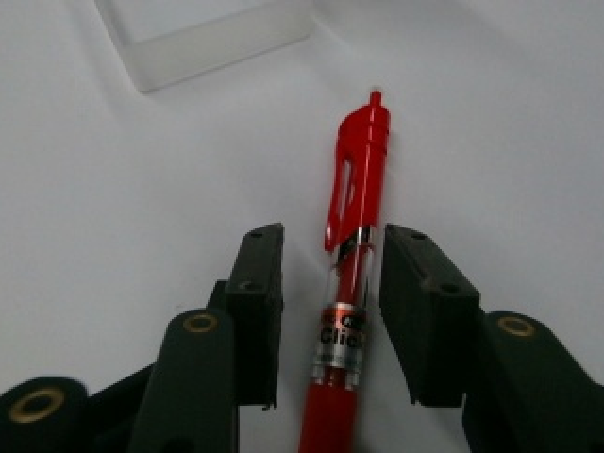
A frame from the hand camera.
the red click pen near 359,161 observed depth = 4.4 inches
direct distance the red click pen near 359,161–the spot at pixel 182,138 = 2.5 inches
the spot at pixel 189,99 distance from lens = 5.7 inches
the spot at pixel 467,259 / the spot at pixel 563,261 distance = 1.1 inches
